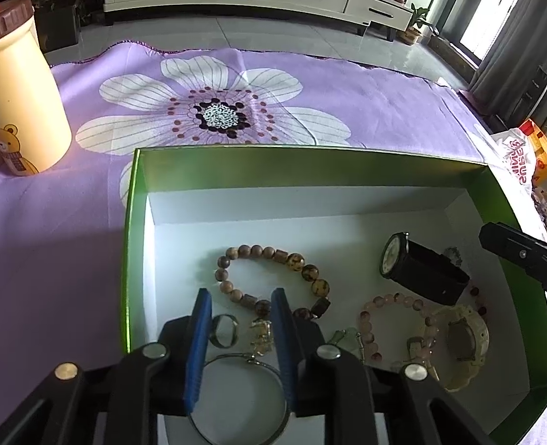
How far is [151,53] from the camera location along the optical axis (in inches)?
11.39

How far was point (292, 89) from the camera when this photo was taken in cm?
30.8

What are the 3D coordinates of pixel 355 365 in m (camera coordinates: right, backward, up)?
(0.025, -0.075, -0.041)

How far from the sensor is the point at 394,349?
177 millimetres

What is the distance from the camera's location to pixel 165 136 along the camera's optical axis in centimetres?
22.9

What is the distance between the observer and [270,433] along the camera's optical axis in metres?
0.134

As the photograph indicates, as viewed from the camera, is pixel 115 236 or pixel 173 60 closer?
pixel 115 236

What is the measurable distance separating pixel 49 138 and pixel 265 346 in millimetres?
220

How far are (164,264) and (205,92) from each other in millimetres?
189

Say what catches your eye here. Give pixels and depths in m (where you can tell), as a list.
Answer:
- small metal ring (222, 331)
- chunky strap (462, 340): 0.168 m
- brown wooden bead bracelet (268, 273)
- thin silver wire bangle (239, 401)

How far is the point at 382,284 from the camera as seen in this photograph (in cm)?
20.2

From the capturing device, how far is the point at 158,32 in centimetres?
115.8

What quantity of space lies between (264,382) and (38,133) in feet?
0.767

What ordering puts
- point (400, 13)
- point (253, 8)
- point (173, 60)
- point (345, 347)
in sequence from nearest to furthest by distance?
point (345, 347) → point (173, 60) → point (253, 8) → point (400, 13)

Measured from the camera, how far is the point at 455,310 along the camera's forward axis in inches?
6.78

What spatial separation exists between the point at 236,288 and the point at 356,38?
206.2 cm

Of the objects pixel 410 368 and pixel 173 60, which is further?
pixel 173 60

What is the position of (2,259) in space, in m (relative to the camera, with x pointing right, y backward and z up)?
(-0.189, -0.138, -0.027)
